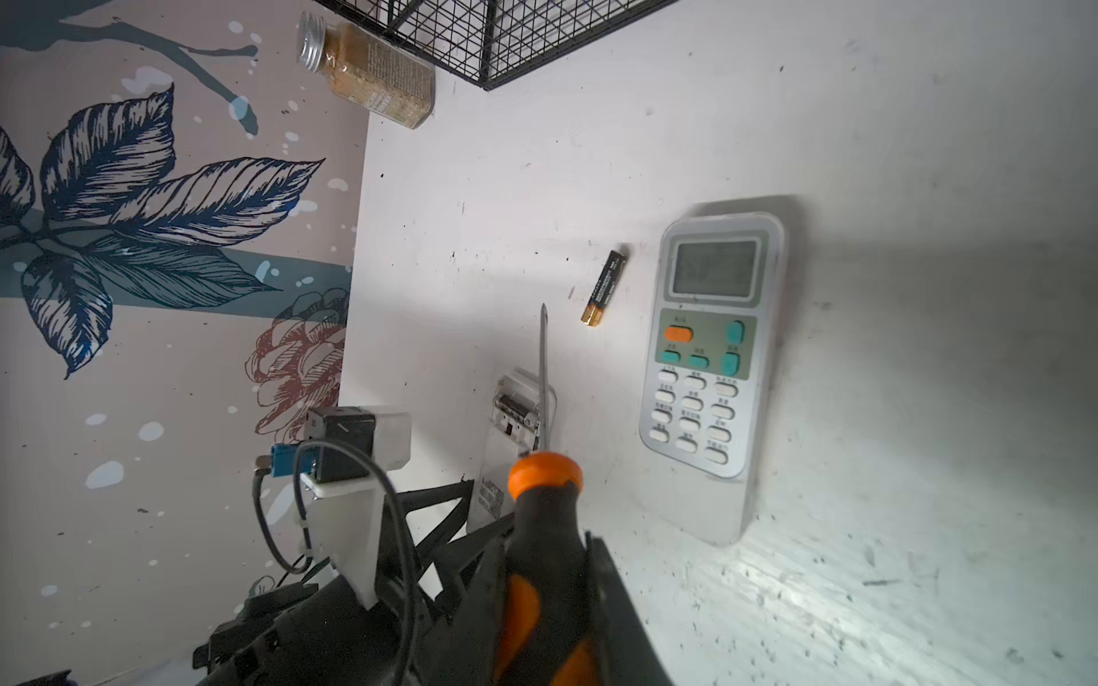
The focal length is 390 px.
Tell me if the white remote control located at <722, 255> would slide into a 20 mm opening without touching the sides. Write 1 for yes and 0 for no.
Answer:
0
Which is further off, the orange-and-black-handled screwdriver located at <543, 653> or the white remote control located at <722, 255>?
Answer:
The white remote control
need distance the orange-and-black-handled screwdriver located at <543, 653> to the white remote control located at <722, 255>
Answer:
Roughly 15.3 cm
